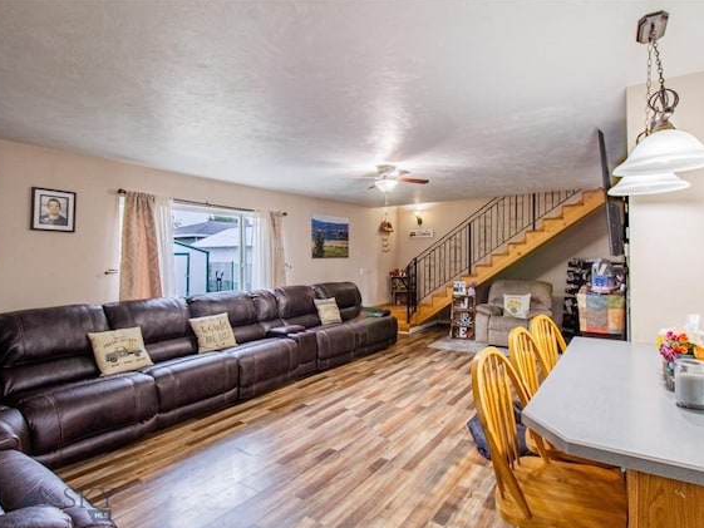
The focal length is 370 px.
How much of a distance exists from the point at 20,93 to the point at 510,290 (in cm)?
645

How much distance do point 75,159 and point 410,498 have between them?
4156mm

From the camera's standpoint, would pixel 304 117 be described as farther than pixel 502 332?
No

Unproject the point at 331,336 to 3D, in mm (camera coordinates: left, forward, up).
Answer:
(249, 4778, -928)

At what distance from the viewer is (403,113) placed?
2.62m

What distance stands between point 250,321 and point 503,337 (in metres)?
3.90

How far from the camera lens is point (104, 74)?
83.1 inches

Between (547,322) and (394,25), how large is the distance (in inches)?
77.6

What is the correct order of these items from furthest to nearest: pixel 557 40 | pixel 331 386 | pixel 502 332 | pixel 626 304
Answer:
pixel 502 332
pixel 331 386
pixel 626 304
pixel 557 40

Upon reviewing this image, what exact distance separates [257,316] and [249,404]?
1261 mm

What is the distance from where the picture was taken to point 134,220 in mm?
4088

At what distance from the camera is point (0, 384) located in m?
2.77

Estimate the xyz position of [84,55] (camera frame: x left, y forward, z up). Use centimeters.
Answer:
(133, 192, 104)

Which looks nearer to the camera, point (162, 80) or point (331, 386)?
point (162, 80)

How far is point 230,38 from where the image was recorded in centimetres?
174

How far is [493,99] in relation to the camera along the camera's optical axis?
2.39m

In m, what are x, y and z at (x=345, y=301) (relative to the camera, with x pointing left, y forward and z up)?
(0.09, 6.05, -0.61)

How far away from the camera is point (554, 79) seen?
212cm

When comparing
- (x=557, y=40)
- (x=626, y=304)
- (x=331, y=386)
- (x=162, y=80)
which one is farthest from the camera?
(x=331, y=386)

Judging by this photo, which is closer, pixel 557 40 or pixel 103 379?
pixel 557 40

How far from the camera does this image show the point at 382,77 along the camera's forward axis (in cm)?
210

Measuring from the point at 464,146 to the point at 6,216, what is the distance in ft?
13.3

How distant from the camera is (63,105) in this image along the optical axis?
2.55 meters
